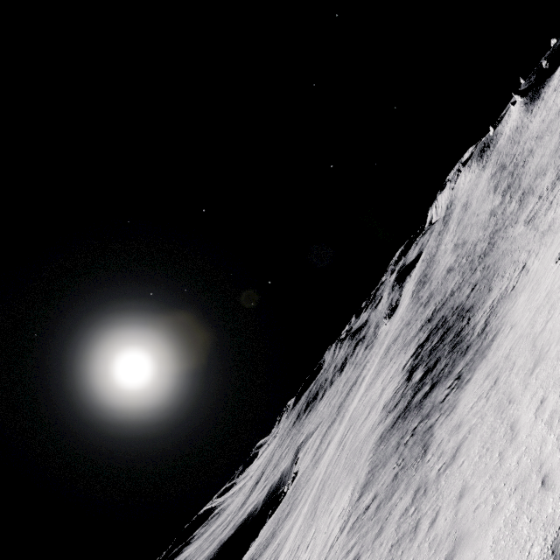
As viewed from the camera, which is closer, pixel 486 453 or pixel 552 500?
pixel 552 500

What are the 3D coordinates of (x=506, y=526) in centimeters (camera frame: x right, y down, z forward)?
(397, 432, 491)

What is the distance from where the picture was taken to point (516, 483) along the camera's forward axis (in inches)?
215

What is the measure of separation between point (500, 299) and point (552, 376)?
15863 mm

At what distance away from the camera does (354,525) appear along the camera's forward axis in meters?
13.1

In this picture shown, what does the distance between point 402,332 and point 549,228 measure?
111 feet

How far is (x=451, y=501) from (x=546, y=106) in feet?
243

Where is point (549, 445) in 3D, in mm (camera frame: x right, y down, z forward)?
(5015, 3090, 5219)

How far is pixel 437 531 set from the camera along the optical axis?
273 inches

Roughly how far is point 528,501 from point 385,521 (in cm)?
781

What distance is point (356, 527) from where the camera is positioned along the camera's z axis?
41.8 ft

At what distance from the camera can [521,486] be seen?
5.23m

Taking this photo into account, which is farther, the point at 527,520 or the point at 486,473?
the point at 486,473

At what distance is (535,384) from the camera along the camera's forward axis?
24.2 ft

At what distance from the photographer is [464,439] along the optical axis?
955 cm

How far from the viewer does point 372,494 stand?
45.4ft

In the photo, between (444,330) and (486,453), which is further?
(444,330)

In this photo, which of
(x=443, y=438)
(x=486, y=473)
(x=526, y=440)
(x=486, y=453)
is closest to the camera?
(x=526, y=440)

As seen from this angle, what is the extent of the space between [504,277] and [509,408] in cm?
1968

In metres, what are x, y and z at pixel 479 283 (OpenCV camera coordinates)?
(20.52, 0.40, 28.73)

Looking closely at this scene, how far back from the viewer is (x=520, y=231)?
28297mm

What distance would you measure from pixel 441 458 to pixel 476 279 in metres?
27.4

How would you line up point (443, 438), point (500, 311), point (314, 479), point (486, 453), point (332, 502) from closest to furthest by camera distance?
point (486, 453) → point (443, 438) → point (500, 311) → point (332, 502) → point (314, 479)
